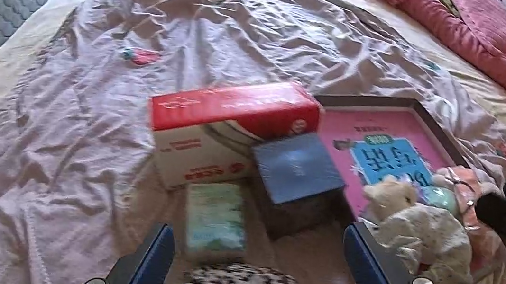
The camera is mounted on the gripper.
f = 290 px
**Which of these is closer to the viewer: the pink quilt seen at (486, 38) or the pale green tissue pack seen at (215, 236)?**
pale green tissue pack

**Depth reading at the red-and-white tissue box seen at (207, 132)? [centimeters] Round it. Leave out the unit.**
27

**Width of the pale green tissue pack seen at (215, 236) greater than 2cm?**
Yes

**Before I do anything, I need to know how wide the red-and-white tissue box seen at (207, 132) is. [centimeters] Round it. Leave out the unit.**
10

